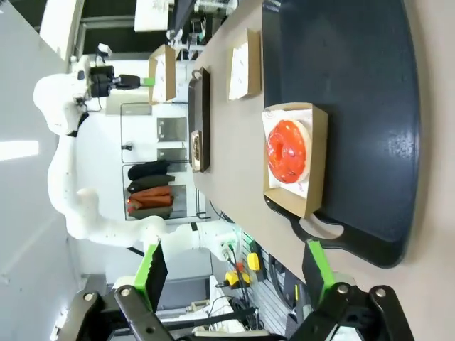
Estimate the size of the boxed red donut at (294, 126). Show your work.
Actual size: about 15.3 cm
Edge pixels: (294, 103), (294, 213)
Apparent size = 213 - 103 = 110 px
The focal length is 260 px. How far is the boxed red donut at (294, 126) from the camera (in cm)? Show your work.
Distance from the camera = focal length * actual size / apparent size = 260 * 15.3 / 110 = 36.2 cm
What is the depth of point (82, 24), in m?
3.627
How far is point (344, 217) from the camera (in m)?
0.292
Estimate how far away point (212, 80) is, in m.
0.836
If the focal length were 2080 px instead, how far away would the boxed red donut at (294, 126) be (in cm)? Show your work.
Distance from the camera = focal length * actual size / apparent size = 2080 * 15.3 / 110 = 289.3 cm
